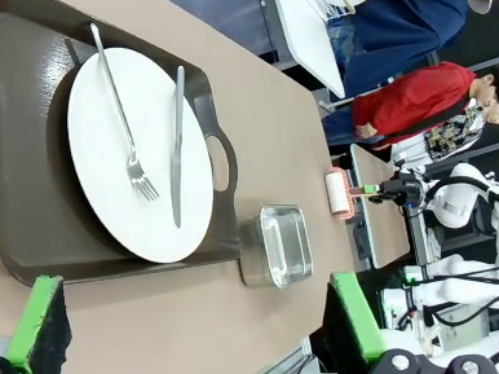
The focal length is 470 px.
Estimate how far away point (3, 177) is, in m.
0.39
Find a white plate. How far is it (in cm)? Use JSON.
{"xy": [141, 223], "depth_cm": 50.7}
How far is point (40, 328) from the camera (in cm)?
11.4
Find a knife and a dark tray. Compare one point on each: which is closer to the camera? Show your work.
Knife: pixel (181, 71), depth ≈ 62.6 cm
Dark tray: pixel (49, 229), depth ≈ 41.1 cm
Comparison: 41.1 < 62.6
Answer: dark tray
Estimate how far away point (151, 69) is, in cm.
58.6
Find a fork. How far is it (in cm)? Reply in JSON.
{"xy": [144, 187], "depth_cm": 52.3}
